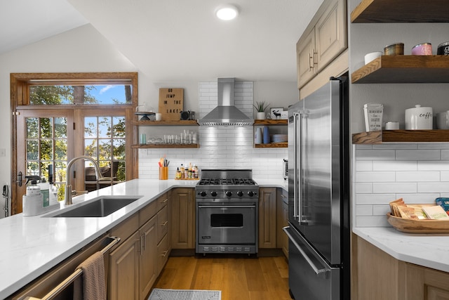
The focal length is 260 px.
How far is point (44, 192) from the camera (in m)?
1.789
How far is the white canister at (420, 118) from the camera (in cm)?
143.7
